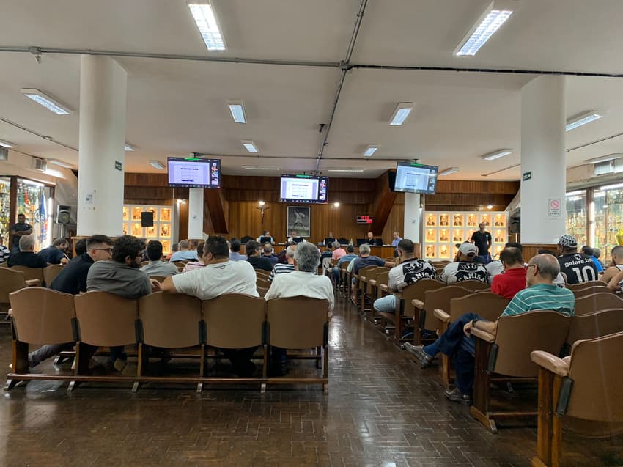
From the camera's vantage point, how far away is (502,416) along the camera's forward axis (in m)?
2.78

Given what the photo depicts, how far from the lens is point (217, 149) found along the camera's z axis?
1225cm

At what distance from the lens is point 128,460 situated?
2.29 m

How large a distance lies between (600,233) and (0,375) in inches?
621

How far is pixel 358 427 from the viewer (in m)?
2.76

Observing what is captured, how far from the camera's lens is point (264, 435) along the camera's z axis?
261 cm

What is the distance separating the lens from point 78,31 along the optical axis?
5.12 meters

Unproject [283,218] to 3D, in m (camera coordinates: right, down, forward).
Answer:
(-1.34, -0.73, 18.64)

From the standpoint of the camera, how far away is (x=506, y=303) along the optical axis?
348cm

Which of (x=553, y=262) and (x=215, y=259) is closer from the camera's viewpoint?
(x=553, y=262)

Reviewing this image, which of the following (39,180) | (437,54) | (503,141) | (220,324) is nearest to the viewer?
(220,324)

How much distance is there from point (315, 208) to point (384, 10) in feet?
46.8

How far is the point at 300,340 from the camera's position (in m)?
3.34

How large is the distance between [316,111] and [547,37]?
174 inches

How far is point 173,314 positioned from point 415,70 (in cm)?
518

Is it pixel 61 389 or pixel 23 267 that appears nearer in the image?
pixel 61 389

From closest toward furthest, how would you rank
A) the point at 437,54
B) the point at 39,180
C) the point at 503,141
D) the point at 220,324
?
the point at 220,324 → the point at 437,54 → the point at 503,141 → the point at 39,180

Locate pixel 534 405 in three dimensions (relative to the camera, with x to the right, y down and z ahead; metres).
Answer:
(1.82, 1.39, 3.19)

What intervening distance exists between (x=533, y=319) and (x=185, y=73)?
6113 mm

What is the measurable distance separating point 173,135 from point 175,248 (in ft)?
10.3

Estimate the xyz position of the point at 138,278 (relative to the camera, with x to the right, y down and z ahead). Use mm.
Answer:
(-1489, 390, 3365)

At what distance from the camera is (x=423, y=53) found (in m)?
5.67

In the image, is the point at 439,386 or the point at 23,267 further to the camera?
the point at 23,267
